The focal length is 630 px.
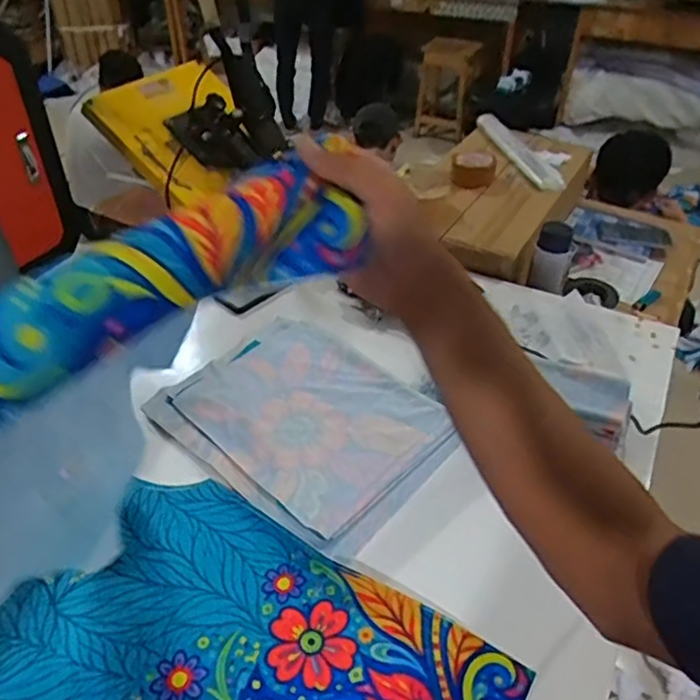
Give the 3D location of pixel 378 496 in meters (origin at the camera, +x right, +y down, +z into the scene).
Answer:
(0.035, 0.181, 0.781)

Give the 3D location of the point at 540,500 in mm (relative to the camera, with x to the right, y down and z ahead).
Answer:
(124, 98, 412)

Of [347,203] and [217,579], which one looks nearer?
[347,203]

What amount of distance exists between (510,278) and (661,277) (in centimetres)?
47.1

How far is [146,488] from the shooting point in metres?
0.831

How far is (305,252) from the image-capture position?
435 mm

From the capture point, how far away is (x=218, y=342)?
1.085 m

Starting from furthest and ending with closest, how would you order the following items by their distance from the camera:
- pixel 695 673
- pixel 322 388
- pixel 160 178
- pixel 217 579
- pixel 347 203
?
pixel 160 178 → pixel 322 388 → pixel 217 579 → pixel 347 203 → pixel 695 673

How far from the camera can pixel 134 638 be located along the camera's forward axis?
2.261 ft

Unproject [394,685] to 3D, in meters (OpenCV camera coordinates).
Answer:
(0.046, 0.348, 0.654)

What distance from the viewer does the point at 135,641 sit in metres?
0.687

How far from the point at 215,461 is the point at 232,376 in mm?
145

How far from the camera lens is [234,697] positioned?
2.125ft

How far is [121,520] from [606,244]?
3.798ft

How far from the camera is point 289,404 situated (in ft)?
2.967

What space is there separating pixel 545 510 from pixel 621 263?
44.53 inches

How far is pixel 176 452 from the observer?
884mm

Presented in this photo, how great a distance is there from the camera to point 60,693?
0.643 metres

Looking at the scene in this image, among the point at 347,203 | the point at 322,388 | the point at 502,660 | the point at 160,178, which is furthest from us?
the point at 160,178

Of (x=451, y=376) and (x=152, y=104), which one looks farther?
(x=152, y=104)

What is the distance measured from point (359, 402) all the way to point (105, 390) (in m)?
0.369

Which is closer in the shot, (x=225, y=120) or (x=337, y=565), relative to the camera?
(x=337, y=565)

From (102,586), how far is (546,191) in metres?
1.179
